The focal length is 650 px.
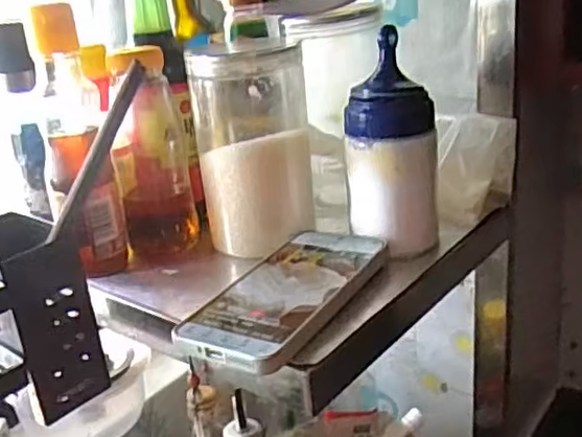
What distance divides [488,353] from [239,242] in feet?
0.88

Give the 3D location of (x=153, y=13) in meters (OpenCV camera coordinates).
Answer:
(-0.111, -0.166, 0.524)

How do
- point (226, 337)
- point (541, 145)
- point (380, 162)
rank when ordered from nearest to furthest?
1. point (226, 337)
2. point (380, 162)
3. point (541, 145)

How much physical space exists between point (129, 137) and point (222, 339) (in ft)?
0.77

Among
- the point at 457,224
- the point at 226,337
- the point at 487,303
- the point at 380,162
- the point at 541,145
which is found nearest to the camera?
the point at 226,337

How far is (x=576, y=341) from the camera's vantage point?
36.39 inches

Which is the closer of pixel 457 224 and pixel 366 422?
pixel 457 224

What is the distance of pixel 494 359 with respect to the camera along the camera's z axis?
0.60 m

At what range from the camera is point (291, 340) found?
0.35 meters

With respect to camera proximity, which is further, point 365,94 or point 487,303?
point 487,303

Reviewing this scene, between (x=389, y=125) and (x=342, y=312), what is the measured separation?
0.14 meters

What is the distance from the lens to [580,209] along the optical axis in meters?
0.86

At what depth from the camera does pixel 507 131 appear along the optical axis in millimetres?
499

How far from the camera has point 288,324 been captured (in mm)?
368

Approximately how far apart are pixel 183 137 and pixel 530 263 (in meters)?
0.59

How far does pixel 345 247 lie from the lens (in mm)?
452

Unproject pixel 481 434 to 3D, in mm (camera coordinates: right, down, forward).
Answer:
(184, 209, 642)

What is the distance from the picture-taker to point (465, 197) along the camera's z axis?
0.51 meters

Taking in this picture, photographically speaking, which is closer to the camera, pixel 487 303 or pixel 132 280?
pixel 132 280

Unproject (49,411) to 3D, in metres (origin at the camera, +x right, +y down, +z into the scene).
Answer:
(-0.147, 0.117, 0.392)

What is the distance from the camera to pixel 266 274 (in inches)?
16.95

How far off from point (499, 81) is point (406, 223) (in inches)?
5.95

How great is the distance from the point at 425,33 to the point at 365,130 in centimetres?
22.2
